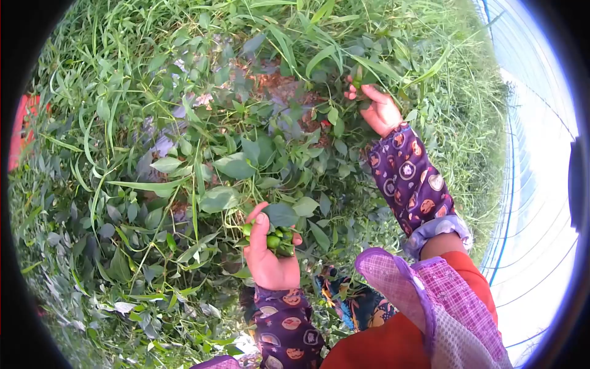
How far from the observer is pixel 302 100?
665 millimetres

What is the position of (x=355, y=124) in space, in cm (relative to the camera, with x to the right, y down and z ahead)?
(14.5, -15.0, 43.1)

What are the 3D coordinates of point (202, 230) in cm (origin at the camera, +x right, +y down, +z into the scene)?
(-28.3, 13.6, 51.1)

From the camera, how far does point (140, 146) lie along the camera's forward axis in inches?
16.80

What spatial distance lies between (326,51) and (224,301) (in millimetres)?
718

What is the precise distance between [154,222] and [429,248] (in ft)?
1.547

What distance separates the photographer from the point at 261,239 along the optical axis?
243 millimetres

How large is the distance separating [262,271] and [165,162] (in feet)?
0.795

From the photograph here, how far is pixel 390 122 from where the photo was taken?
331 mm

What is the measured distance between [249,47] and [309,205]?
30.6 centimetres

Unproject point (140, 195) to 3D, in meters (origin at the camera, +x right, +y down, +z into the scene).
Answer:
(-0.481, 0.032, 0.438)

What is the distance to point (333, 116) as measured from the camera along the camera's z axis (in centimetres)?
33.1

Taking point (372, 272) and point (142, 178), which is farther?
point (142, 178)

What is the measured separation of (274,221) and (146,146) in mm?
511

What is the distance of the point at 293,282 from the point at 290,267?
24 mm

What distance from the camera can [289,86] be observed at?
61.5 centimetres

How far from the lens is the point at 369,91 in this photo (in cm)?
30.7

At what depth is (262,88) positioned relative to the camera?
0.593m

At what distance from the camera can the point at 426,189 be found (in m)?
0.281
